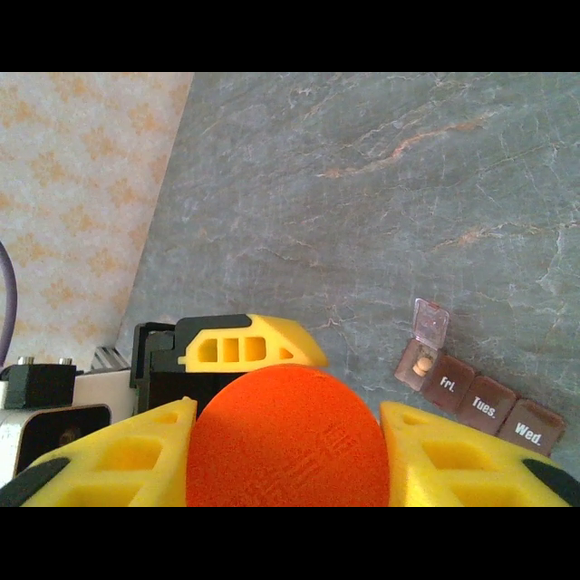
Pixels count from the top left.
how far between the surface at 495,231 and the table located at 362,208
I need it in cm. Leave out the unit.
12.7
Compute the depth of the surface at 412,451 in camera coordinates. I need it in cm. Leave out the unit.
6.8
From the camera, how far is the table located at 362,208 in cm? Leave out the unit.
36.1
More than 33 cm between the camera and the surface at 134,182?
Yes
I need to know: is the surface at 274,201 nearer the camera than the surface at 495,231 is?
No
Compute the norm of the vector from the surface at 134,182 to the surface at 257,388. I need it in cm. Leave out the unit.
70.8
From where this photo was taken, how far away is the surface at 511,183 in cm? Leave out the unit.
27.6
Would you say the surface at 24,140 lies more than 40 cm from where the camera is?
Yes
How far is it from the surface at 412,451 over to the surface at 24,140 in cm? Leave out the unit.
71.0
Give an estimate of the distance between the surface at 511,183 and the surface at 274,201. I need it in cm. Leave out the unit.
26.1
